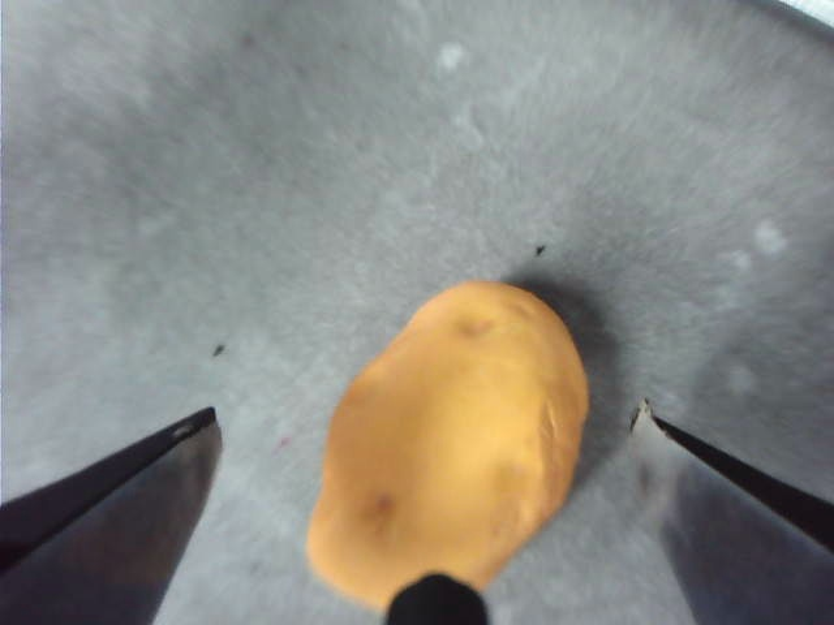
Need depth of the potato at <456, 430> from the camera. 14.0cm.
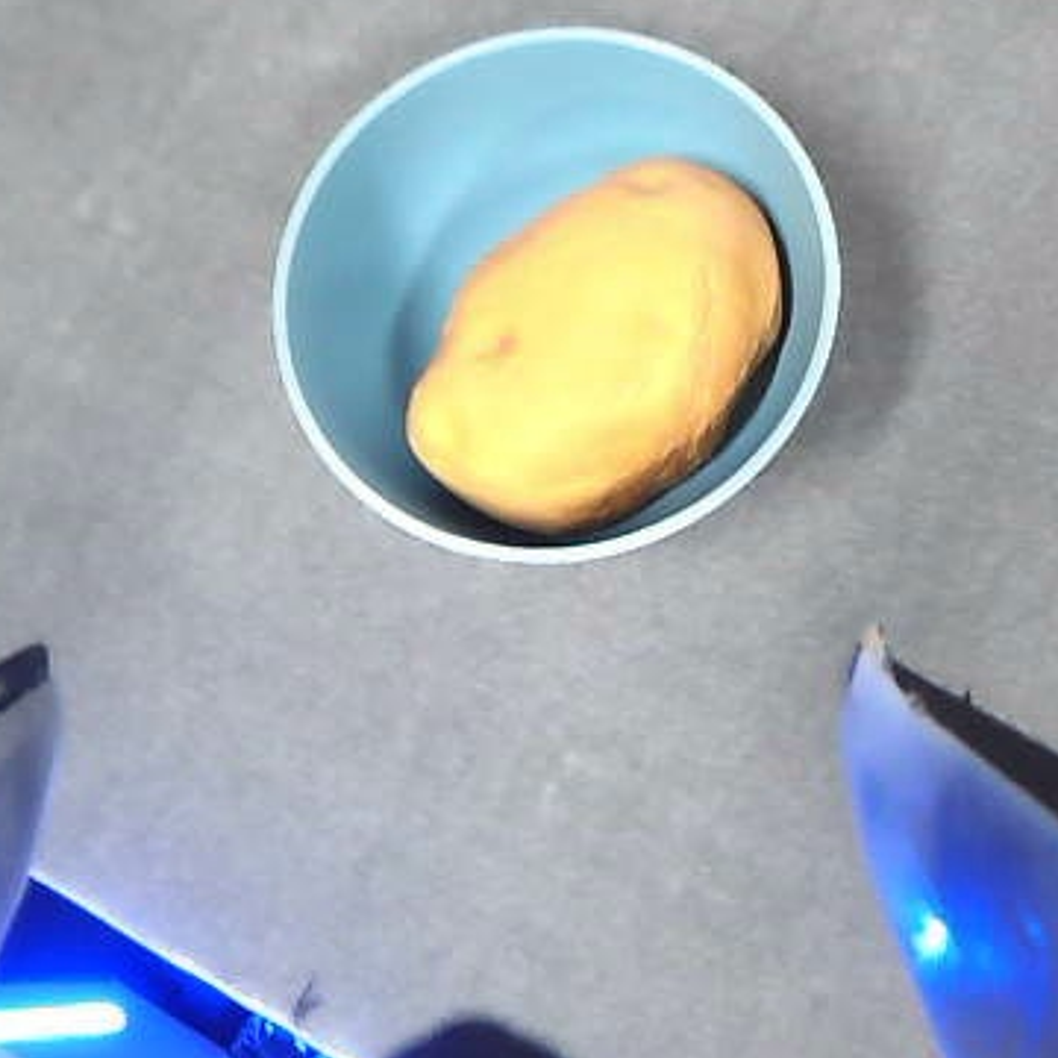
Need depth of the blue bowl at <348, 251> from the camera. 31.2cm.
